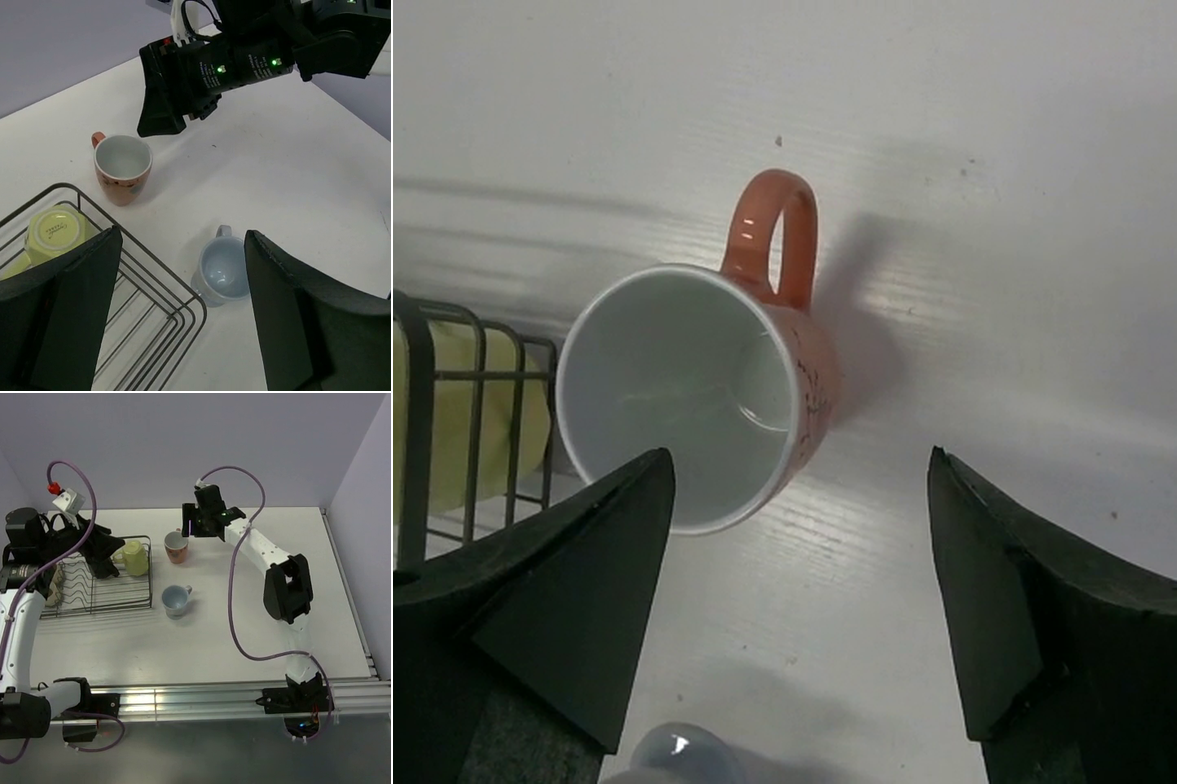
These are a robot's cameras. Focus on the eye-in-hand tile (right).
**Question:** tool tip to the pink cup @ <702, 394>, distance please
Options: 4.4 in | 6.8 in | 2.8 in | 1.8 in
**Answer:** 4.4 in

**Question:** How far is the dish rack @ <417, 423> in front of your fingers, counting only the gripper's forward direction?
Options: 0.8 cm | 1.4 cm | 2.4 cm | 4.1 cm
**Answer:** 4.1 cm

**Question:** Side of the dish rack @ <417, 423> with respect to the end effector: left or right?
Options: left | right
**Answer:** left

